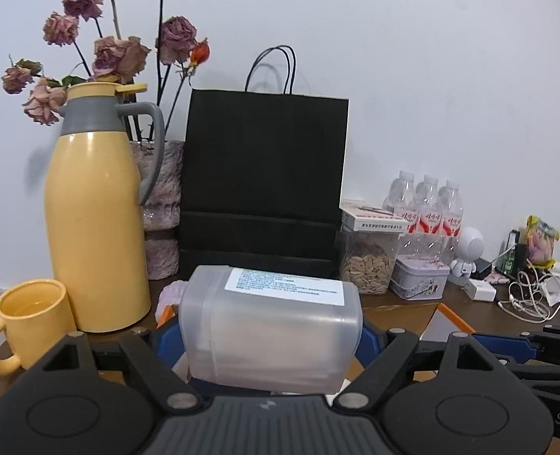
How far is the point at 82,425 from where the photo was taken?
41 millimetres

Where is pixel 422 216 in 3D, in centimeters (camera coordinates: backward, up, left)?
(-54.0, 2.5, -28.8)

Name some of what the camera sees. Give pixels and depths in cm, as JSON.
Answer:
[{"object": "black paper bag", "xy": [264, 179], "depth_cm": 44.3}, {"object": "tin", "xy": [418, 283], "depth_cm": 47.4}, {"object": "yellow thermos", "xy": [96, 219], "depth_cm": 27.9}, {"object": "yellow mug", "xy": [29, 324], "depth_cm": 19.4}, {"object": "translucent plastic container", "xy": [271, 328], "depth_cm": 11.1}]

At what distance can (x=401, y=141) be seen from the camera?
54.8 centimetres

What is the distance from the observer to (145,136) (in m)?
0.478

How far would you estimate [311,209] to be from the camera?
452mm

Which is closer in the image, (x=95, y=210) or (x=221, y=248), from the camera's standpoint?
(x=95, y=210)

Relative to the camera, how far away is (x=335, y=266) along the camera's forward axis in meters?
0.503

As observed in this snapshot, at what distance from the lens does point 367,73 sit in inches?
20.00

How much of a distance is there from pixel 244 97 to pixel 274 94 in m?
0.047

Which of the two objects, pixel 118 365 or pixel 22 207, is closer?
pixel 118 365

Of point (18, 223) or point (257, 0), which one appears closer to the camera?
point (257, 0)

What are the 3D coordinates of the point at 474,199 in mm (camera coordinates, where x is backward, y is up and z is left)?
(-591, 75, -471)

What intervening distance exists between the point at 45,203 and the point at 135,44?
0.236 m

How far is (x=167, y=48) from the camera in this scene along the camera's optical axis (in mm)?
314

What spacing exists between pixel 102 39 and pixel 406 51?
565 mm

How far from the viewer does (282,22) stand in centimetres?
47.0

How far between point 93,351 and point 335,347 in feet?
0.309
